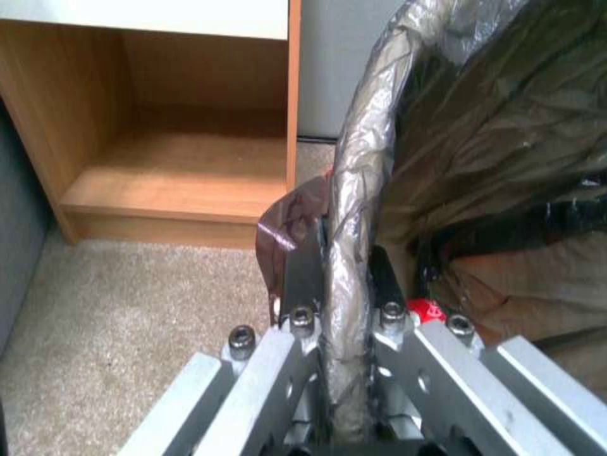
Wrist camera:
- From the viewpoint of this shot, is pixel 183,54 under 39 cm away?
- No.
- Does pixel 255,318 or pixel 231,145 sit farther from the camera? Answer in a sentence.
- In terms of distance to the camera, between pixel 255,318 and pixel 231,145 the larger belongs to pixel 231,145.
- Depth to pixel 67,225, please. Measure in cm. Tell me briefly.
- In camera coordinates, pixel 67,225 has a depth of 50.7 cm.
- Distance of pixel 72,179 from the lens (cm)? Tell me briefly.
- Measured from the camera, pixel 72,179 is 51.2 cm away.
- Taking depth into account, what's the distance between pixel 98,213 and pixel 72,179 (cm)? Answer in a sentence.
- The actual distance between pixel 98,213 and pixel 72,179 is close to 7.0 cm.
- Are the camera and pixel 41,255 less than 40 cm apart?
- No.
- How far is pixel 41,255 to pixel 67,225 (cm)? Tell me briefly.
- From pixel 41,255 to pixel 67,225 it is 5.0 cm.
